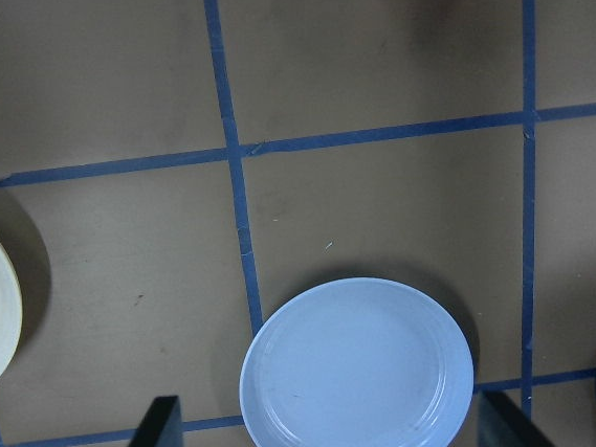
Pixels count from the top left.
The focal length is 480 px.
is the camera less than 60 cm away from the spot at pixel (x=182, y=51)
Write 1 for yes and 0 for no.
1
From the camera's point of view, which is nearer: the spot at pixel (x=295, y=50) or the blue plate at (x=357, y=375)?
spot at pixel (x=295, y=50)
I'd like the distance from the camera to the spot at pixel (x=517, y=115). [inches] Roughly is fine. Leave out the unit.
15
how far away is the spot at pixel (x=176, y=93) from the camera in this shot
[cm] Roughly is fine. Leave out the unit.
37
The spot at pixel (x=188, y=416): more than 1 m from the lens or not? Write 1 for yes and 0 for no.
0
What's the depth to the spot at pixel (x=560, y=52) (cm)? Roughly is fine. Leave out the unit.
38
